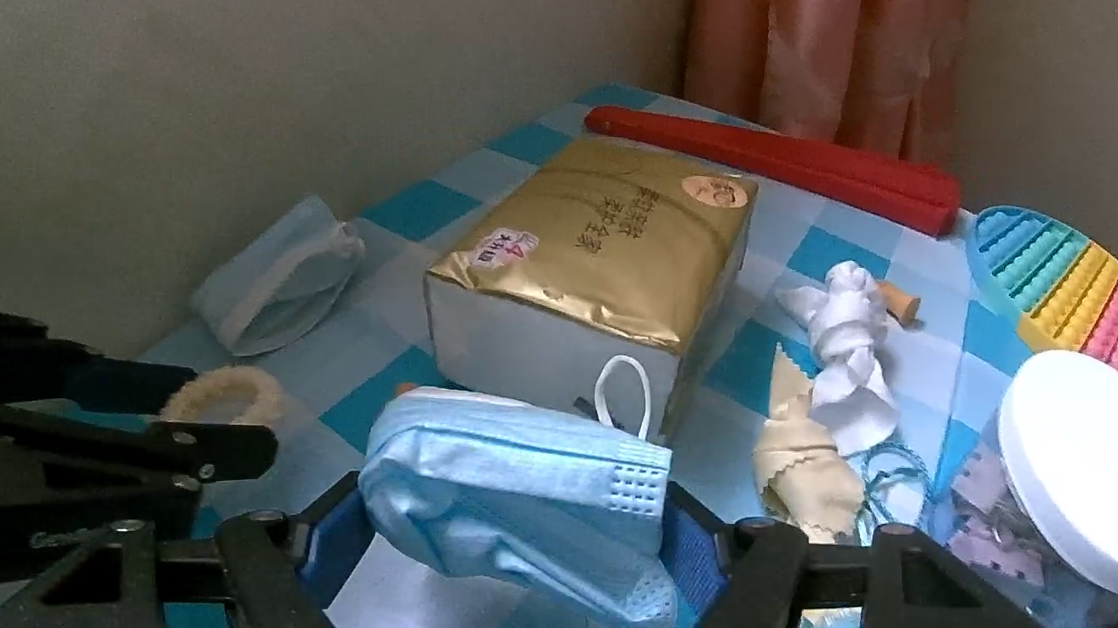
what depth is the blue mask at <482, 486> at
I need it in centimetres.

12.7

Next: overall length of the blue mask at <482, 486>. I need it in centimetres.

6.6

